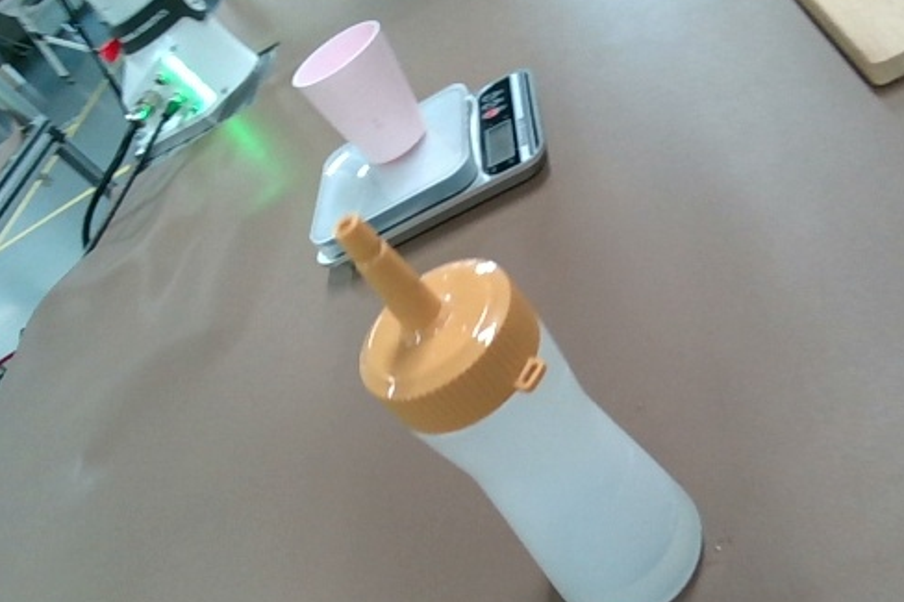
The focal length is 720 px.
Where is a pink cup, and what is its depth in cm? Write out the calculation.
Pixel: (360, 93)
Edge pixels: (325, 42), (418, 140)
Size in pixels = √((418 − 325)² + (140 − 42)²) = 135 px
Physical size ≈ 10.3 cm
Depth = focal length × physical size ÷ size in pixels = 720 × 10.3 ÷ 135 = 54.9 cm
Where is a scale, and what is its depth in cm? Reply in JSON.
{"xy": [477, 154], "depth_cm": 54.7}
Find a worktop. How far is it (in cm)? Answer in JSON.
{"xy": [901, 313], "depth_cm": 32.4}
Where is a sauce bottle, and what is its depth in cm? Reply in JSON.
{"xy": [534, 439], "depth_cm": 21.5}
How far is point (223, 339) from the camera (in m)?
0.616
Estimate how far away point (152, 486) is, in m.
0.535
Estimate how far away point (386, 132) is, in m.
0.549
